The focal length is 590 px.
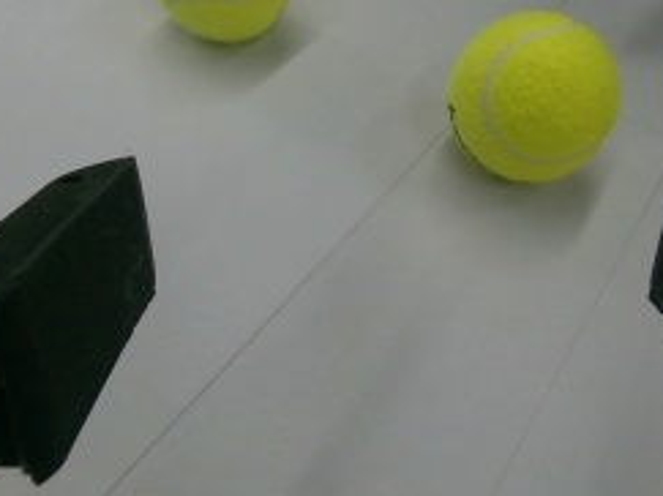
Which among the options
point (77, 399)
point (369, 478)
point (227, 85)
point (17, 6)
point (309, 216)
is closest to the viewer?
point (77, 399)

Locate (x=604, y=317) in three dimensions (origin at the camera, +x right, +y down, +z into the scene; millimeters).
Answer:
(102, 26, 216)

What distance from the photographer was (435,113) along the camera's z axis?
0.274 meters

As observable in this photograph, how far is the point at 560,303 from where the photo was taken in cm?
21.9

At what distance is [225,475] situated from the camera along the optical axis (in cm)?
17.8

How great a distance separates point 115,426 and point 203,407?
26 mm

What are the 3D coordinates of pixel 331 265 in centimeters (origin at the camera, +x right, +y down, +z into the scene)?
(0.0, 0.7, 22.2)

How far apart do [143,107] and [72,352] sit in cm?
20.7

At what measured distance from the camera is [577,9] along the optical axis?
0.331 meters

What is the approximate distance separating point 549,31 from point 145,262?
0.176 metres

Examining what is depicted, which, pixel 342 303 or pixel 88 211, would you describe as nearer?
pixel 88 211

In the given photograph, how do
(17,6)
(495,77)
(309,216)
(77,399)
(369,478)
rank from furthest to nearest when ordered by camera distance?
(17,6)
(309,216)
(495,77)
(369,478)
(77,399)

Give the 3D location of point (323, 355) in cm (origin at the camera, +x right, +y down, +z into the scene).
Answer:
(-0.2, 3.6, 20.2)

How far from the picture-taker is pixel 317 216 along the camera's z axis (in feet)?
0.772

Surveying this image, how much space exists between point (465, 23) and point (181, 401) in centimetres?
24.3

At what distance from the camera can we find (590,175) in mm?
258

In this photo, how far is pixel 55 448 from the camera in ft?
0.242

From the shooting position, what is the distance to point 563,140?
0.684ft

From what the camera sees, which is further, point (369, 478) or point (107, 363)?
point (369, 478)

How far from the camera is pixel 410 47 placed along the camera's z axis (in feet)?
0.983

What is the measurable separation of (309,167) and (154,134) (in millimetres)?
67

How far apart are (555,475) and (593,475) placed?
0.50 inches

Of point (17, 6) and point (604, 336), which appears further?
point (17, 6)
